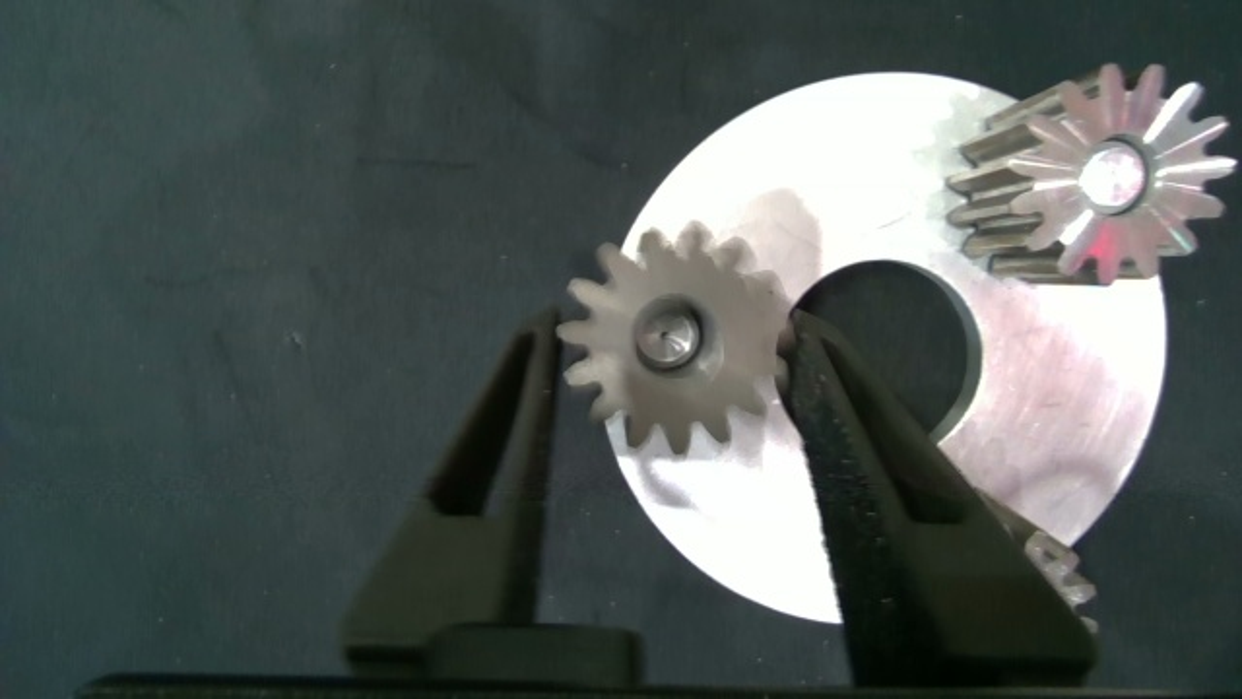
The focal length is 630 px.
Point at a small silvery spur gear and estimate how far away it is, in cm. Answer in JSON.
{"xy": [680, 332], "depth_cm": 11.8}
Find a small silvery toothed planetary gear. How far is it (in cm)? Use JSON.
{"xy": [1089, 175], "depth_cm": 12.1}
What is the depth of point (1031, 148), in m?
0.126
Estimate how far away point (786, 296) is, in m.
0.152
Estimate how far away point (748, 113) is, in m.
0.146
